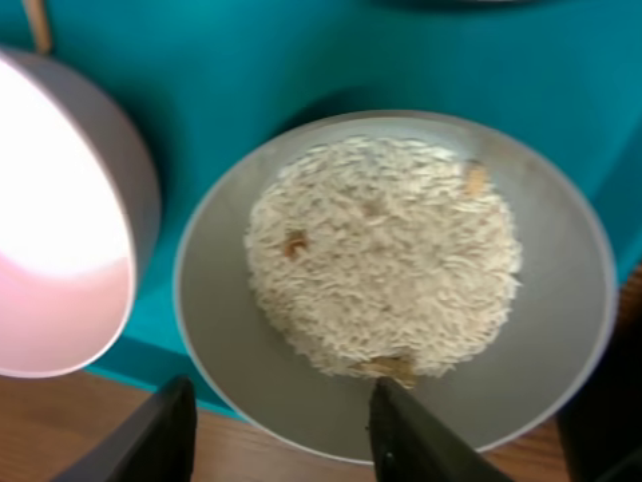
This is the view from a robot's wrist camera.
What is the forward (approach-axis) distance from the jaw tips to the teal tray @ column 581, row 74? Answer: About 69 millimetres, forward only.
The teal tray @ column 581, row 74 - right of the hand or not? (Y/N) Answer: Y.
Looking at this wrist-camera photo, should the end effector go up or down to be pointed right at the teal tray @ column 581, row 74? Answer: It has to go up to point at the teal tray @ column 581, row 74.
